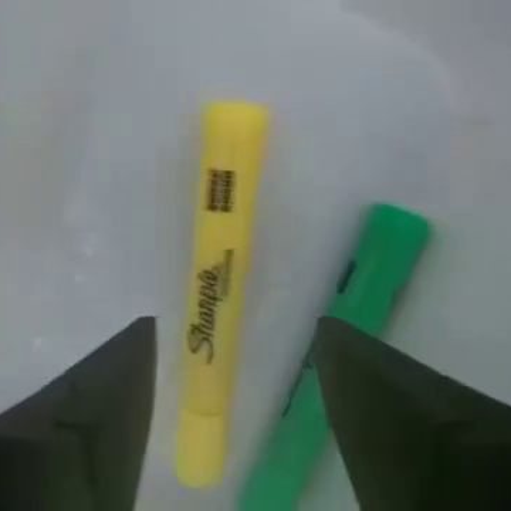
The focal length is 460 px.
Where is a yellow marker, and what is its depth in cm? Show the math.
Location: (236, 119)
Edge pixels: (190, 291), (242, 297)
Span in pixels = √((242 - 190)² + (297 - 291)²) = 52 px
True span ≈ 1.6 cm
Distance = focal length · true span / span in pixels = 460 · 1.6 / 52 = 14.2 cm
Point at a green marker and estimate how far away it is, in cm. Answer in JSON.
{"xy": [396, 229], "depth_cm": 14.7}
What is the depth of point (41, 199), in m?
0.153
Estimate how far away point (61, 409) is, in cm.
6.2
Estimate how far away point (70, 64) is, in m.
0.147
